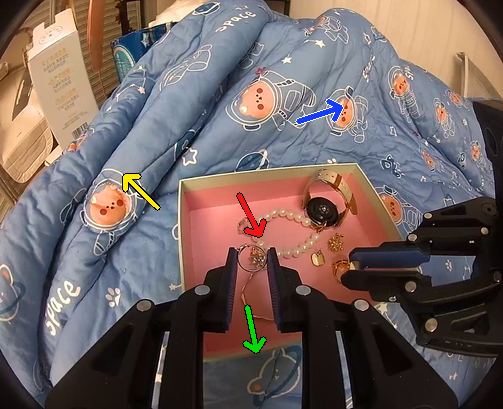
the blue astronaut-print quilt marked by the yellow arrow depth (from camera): 15.8 cm
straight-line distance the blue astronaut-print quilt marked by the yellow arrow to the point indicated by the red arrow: 14.3 cm
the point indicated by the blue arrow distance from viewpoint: 24.3 cm
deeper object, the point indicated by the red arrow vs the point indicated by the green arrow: The point indicated by the red arrow
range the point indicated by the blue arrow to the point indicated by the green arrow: 30.8 cm
